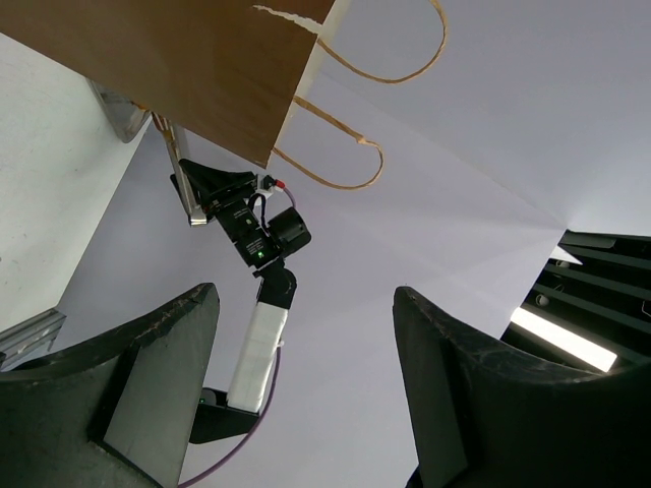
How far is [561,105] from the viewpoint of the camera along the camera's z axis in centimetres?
57.7

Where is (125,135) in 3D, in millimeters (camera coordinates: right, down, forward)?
(-338, -197, 696)

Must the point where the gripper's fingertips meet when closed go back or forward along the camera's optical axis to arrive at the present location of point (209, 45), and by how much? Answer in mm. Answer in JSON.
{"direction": "forward", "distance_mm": 75}

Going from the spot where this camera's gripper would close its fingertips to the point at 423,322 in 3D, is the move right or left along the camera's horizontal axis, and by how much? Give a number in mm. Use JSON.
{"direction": "right", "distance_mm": 34}

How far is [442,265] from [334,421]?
46.5 centimetres

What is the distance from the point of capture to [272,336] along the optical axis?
0.67 m

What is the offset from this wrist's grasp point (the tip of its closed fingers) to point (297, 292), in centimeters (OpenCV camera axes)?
(-4.2, 8.6, 77.9)

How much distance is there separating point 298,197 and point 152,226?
0.33 metres

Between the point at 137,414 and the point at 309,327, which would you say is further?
the point at 309,327

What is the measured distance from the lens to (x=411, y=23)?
560 millimetres

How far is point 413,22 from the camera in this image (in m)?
0.56

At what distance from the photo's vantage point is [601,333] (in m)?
2.12

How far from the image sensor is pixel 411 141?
0.91 m

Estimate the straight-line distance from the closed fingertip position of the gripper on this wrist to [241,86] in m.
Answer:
0.16

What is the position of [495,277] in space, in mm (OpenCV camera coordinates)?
(438, 71, 978)

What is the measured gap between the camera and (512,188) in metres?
0.94

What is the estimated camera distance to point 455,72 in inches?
25.10

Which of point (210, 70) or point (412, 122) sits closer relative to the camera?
point (210, 70)

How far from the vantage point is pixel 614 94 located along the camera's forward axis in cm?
50.7

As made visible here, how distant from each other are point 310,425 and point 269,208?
53.8 cm

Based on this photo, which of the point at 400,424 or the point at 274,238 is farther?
the point at 400,424

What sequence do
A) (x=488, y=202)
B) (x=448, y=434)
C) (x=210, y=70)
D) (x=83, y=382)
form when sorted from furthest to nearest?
(x=488, y=202) → (x=210, y=70) → (x=448, y=434) → (x=83, y=382)

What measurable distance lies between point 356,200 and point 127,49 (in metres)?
0.69

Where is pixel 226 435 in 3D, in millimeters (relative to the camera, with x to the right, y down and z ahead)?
(-145, 298, 629)

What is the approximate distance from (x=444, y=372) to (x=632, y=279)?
8.399ft

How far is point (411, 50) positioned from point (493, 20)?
15.4 cm

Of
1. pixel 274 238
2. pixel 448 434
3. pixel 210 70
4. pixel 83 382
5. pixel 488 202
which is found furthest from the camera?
pixel 488 202
